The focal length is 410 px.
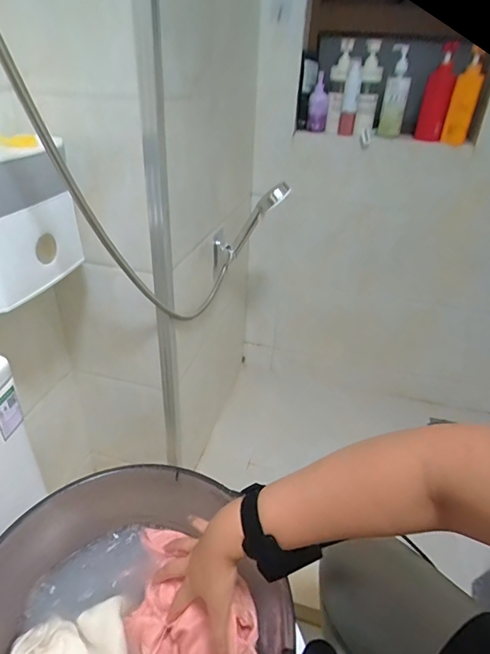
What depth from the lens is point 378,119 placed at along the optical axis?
4.606ft

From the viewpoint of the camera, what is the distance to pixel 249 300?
166.5 cm

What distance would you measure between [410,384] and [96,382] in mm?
1196

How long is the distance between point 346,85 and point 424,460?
1.379 meters

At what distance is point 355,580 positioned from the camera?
0.558 metres

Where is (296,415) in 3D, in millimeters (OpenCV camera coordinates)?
(239, 409, 1878)

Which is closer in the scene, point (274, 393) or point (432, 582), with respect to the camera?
point (432, 582)

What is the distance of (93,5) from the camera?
0.590m

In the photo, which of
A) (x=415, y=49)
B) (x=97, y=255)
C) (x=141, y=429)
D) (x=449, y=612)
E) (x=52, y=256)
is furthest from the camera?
(x=415, y=49)

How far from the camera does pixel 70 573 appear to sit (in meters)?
0.581

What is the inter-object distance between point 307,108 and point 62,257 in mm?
1071

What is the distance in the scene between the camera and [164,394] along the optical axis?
0.994 m

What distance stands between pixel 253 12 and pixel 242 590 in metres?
1.482

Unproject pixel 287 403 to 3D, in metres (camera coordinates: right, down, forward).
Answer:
(0.197, 0.350, 1.872)

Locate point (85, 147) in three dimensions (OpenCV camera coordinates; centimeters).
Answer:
(-27.3, -30.7, 68.7)

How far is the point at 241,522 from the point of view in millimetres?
409

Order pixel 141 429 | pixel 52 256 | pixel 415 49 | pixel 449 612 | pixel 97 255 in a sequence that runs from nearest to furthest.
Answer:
pixel 449 612
pixel 52 256
pixel 97 255
pixel 141 429
pixel 415 49

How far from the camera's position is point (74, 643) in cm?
50.0

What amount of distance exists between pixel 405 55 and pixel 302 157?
0.470 meters

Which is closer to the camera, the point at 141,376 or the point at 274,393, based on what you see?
the point at 141,376

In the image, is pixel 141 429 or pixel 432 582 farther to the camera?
pixel 141 429

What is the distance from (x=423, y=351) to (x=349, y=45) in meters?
1.065

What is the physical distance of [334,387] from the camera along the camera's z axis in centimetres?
178.6
